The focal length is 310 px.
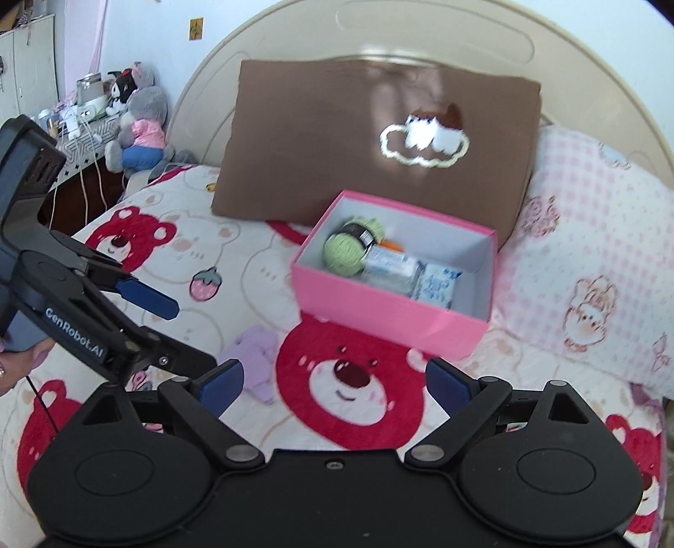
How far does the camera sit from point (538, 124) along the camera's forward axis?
0.390 metres

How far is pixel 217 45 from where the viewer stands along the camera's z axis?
25.03 inches

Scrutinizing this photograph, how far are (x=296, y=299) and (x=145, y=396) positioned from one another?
427mm

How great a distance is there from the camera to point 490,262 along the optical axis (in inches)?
18.16

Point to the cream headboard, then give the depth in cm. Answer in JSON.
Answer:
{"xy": [421, 33], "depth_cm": 43.7}

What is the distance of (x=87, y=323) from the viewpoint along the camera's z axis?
101 mm

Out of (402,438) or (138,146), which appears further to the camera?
(138,146)

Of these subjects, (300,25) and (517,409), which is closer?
(517,409)

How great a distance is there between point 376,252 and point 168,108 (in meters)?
1.052

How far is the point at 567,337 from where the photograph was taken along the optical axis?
0.428m

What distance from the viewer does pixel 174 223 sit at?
2.150 ft

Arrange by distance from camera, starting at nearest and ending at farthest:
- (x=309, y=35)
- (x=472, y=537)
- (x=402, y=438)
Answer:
(x=472, y=537) → (x=402, y=438) → (x=309, y=35)

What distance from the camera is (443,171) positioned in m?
0.475

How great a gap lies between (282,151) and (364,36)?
312mm

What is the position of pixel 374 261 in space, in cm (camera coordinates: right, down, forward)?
(6.8, -5.2, 51.6)

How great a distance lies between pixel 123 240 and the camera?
0.601 m

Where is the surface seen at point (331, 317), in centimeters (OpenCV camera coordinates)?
(-0.3, 4.0, 49.8)

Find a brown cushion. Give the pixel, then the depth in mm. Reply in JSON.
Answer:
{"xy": [379, 139], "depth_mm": 504}

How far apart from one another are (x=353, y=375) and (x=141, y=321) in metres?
0.375
